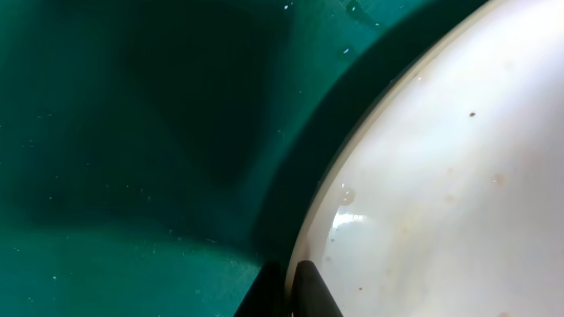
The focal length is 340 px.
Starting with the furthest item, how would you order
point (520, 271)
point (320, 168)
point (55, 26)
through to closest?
point (520, 271)
point (320, 168)
point (55, 26)

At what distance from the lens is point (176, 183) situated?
8.6 centimetres

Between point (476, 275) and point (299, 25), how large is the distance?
97 millimetres

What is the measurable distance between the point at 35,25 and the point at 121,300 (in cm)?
7.4

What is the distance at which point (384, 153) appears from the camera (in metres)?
0.091

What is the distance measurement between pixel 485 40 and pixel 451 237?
0.058m

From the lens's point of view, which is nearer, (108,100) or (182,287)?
(108,100)

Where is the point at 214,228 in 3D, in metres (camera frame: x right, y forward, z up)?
(-0.018, 0.093, -0.019)

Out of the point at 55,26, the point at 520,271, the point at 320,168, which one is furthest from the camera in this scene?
the point at 520,271

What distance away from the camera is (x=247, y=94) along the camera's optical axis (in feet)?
0.262

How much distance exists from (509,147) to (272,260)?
0.247 feet

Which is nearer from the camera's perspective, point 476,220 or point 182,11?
point 182,11

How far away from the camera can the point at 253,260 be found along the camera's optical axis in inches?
3.87

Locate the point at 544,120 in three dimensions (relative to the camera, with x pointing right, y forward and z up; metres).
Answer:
(0.073, 0.093, 0.011)

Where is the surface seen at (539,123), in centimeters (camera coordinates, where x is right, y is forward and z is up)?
(7.2, 9.3, 1.0)

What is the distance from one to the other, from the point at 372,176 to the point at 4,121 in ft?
0.291

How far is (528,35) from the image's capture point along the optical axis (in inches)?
3.28

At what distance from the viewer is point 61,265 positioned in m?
0.092

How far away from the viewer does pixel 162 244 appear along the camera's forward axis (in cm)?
9.3

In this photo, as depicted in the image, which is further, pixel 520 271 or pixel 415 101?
pixel 520 271

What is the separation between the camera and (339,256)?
0.100 m

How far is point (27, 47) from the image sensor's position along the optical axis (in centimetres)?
7.1
